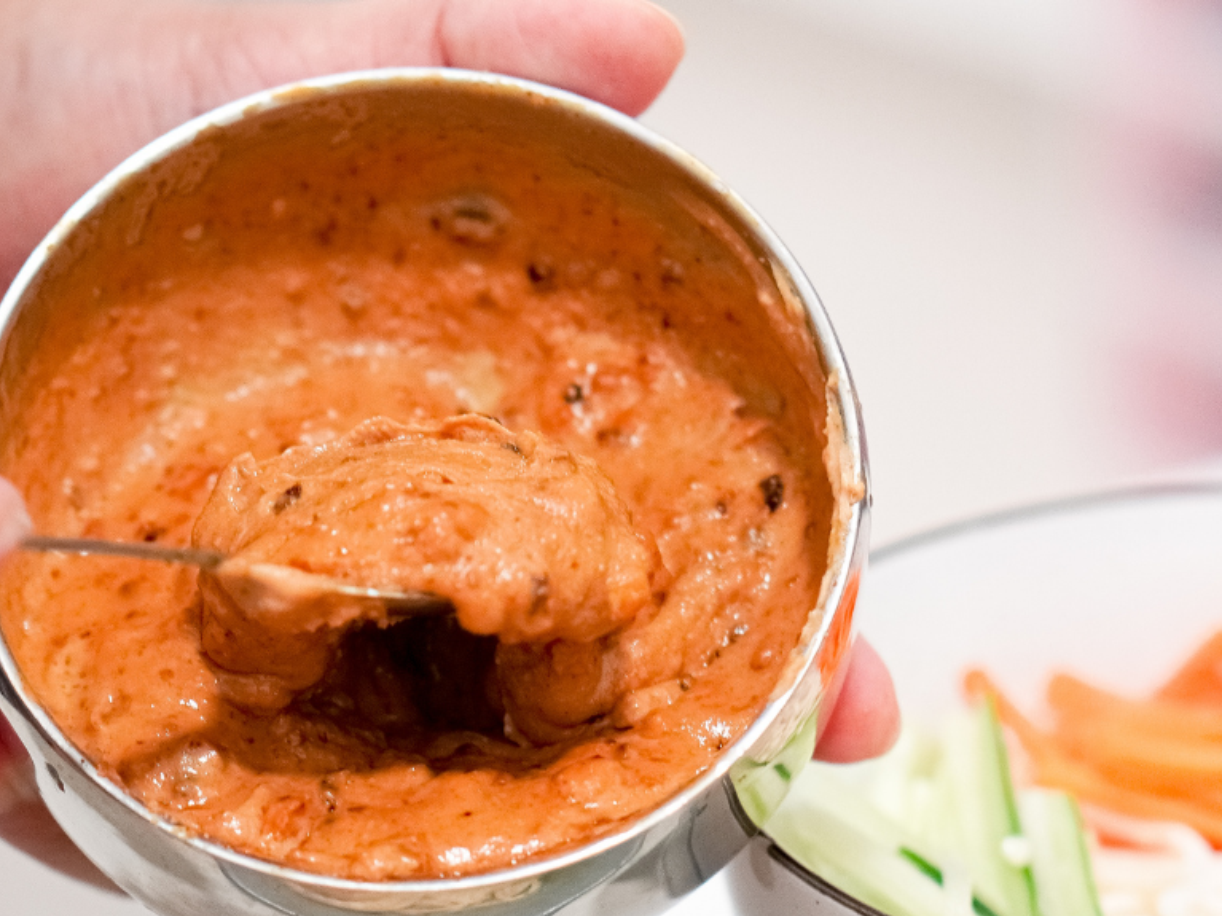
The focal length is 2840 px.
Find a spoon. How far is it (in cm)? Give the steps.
Pixel: (257, 575)
Opposite edges: (24, 537), (448, 610)
Size in the image = sqrt((448 - 24)^2 + (610 - 537)^2) = 430 px
True size: about 5.4 cm
Depth = focal length * true size / size in the image = 2840 * 5.4 / 430 = 35.7 cm
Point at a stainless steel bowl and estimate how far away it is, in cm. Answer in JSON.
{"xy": [488, 899], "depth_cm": 34.8}
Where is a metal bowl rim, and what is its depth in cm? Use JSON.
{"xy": [620, 125], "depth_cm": 37.5}
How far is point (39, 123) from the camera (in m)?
0.49
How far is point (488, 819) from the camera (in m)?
0.36
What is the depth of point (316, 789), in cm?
37.8
